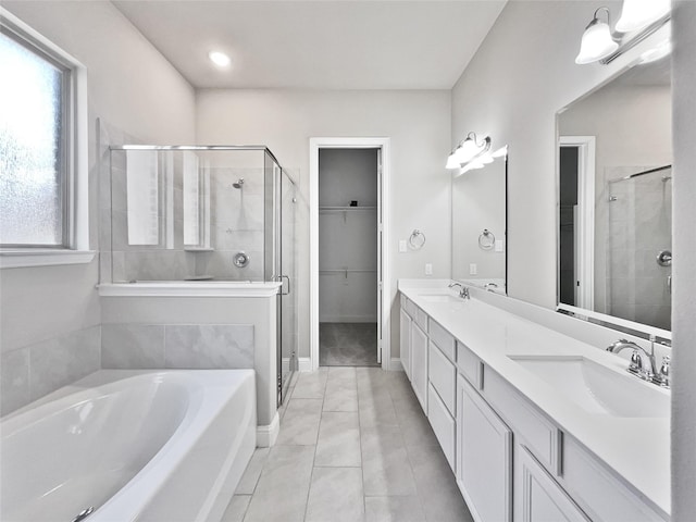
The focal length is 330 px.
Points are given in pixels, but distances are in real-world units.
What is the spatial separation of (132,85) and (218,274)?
4.84 ft

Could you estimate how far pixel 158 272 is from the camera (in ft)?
7.19

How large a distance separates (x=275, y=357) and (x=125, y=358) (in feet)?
2.96

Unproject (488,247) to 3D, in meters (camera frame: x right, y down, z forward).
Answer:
(1.06, -0.10, 2.50)

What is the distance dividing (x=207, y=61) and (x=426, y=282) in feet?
9.19

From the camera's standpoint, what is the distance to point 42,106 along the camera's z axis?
1685 millimetres

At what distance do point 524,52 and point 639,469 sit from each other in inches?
86.4

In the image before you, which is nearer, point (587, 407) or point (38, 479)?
point (587, 407)

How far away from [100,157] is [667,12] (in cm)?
271

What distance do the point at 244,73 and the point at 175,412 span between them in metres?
2.80

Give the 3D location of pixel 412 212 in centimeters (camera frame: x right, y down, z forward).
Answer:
(65, -48, 333)

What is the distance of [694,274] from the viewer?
0.37 metres

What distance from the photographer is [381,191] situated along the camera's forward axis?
11.2ft

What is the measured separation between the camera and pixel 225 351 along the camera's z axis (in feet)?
6.77

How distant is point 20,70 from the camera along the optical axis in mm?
1560

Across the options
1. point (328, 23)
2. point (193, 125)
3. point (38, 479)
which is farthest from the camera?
point (193, 125)

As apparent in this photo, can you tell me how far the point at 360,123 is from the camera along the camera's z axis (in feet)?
10.8

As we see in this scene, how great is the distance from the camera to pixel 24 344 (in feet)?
5.05

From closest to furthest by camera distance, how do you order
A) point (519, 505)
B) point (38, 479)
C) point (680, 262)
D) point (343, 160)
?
point (680, 262)
point (519, 505)
point (38, 479)
point (343, 160)

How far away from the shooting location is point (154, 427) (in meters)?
1.71

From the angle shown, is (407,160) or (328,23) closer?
(328,23)

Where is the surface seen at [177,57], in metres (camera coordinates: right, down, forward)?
(-1.41, -1.69, 2.76)

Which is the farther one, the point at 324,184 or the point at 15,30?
the point at 324,184
